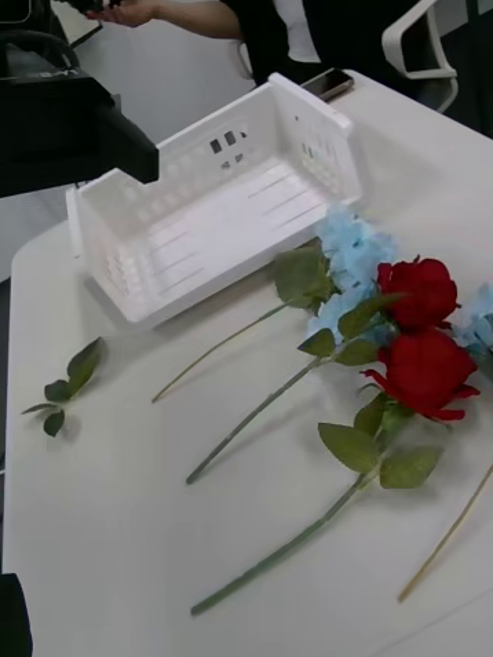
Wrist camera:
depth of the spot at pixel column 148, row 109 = 231.0 centimeters
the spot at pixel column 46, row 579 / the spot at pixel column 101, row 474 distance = 10.9 centimeters
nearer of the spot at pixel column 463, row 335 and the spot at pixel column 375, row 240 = the spot at pixel column 463, row 335
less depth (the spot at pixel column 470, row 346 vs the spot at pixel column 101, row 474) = the spot at pixel column 470, row 346
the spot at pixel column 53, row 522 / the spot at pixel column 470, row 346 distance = 43.9 centimeters
